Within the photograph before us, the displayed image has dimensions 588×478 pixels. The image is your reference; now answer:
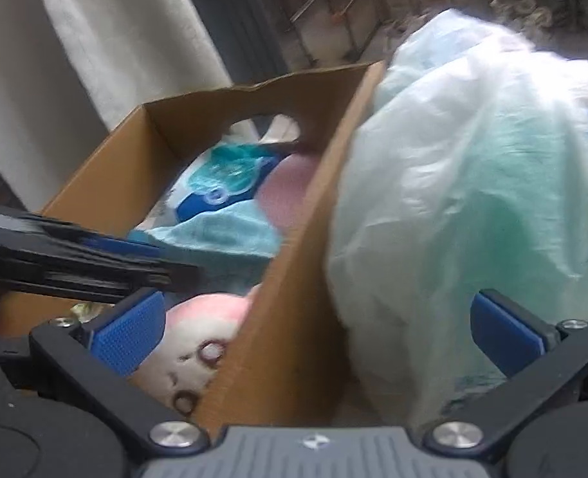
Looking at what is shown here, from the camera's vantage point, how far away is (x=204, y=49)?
92.4cm

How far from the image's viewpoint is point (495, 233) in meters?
0.188

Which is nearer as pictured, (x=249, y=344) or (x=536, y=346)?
(x=536, y=346)

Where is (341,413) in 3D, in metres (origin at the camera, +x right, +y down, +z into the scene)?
(0.030, 0.115, 0.296)

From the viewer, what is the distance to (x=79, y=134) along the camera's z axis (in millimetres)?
875

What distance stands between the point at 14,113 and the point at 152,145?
1.478ft

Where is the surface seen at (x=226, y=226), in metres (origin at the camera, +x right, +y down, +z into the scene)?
(-0.058, -0.011, 0.410)

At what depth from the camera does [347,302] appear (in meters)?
0.247

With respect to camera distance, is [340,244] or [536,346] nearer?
[536,346]

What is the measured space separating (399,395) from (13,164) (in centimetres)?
82.9

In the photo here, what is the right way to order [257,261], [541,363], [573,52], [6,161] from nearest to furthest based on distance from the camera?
[541,363]
[257,261]
[6,161]
[573,52]

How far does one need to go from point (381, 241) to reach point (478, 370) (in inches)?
3.11

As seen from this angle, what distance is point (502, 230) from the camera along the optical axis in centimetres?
18.7

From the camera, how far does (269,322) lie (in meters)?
0.243

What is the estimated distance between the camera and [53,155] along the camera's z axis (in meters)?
0.844

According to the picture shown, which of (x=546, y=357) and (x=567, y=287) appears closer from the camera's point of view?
(x=546, y=357)

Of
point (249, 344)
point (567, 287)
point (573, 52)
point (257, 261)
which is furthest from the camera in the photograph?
point (573, 52)

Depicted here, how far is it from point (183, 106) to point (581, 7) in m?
1.300

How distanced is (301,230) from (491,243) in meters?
0.114

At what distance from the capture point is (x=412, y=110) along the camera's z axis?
231mm

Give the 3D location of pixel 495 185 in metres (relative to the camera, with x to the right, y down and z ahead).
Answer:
(0.084, -0.021, 0.186)

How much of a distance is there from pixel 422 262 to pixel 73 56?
28.39 inches

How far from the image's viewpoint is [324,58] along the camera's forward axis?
1630 mm
